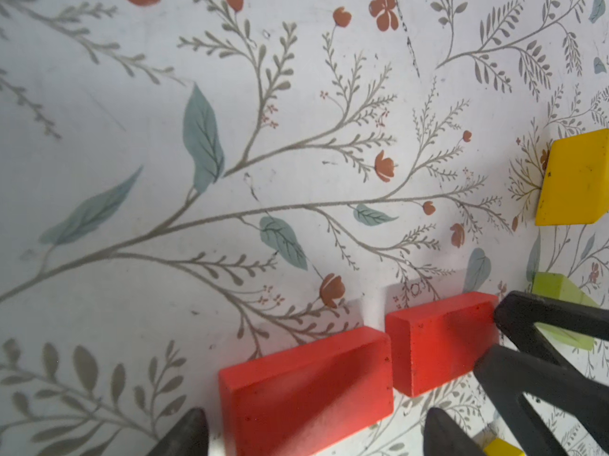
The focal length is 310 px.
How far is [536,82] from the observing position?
0.185 m

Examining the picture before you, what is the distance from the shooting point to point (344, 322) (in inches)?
4.71

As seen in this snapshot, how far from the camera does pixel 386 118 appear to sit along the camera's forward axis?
0.429 feet

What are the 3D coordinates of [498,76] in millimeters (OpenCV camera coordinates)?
(104, -76, 167)

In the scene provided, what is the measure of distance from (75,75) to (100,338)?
0.208 feet

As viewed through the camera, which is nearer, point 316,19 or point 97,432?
point 97,432

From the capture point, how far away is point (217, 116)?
0.327 feet

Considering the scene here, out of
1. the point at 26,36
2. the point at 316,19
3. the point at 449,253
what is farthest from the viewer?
the point at 449,253

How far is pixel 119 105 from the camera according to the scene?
3.48 inches

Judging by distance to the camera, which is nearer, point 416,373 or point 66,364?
point 66,364

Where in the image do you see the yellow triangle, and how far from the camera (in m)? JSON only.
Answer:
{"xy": [579, 182], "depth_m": 0.169}

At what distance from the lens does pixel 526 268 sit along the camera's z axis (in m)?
0.180

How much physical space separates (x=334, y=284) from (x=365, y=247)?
0.020 m

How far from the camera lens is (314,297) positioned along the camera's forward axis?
11.4cm

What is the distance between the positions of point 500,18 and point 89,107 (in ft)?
0.638

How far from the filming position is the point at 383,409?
110 mm

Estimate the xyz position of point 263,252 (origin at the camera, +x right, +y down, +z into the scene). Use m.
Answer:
(-0.013, 0.008, 0.105)
